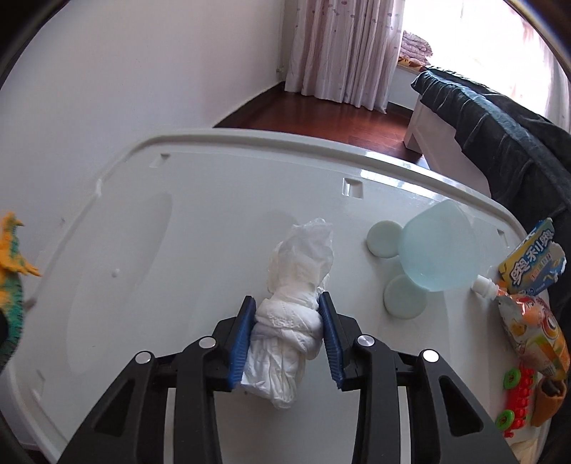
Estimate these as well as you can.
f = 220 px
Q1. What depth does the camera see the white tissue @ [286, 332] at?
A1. roughly 9.2 cm

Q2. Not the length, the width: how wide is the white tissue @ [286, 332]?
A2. roughly 3.0 cm

